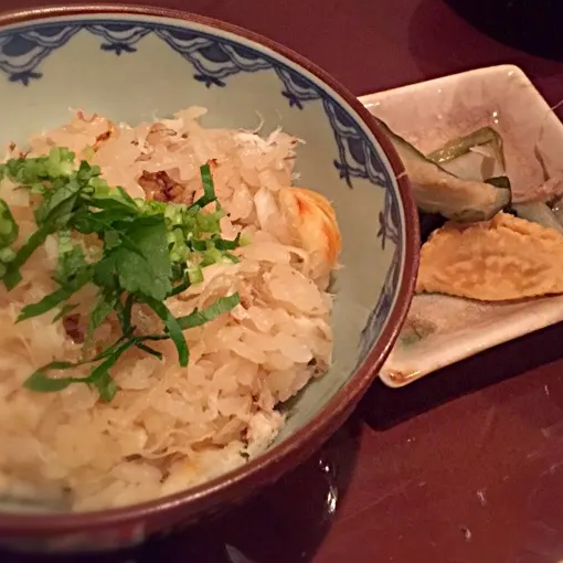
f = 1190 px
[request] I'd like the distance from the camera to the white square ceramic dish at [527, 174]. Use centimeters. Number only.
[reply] 38.8
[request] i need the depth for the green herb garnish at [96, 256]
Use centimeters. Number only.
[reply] 29.8
